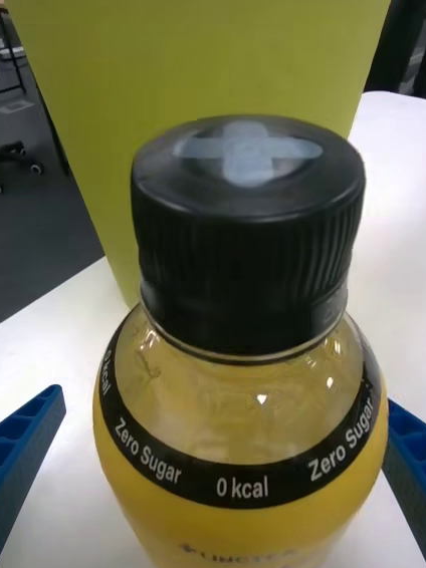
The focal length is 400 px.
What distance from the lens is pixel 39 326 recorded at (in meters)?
0.301

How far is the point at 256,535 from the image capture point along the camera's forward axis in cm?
6.2

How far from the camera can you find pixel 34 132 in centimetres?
233.5

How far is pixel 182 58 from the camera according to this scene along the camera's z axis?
0.145 metres

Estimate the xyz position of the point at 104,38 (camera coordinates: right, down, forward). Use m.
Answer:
(-0.040, -0.090, 0.144)

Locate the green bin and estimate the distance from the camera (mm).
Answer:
(203,70), 149 mm

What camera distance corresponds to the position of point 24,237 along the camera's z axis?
1.583m

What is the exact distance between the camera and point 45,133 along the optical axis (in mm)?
2317

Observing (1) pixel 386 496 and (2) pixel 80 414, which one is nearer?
(1) pixel 386 496

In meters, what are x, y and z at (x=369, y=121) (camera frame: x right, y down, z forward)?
(0.231, -0.240, 0.579)

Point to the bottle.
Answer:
(244, 361)

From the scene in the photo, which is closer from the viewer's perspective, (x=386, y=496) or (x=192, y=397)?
(x=192, y=397)

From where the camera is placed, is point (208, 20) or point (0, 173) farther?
point (0, 173)

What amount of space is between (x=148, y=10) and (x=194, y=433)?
0.453 ft

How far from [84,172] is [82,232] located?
57.10 inches

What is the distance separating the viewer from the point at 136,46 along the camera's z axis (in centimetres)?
14.3

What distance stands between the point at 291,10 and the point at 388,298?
0.236 metres

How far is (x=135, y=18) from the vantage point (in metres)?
0.136
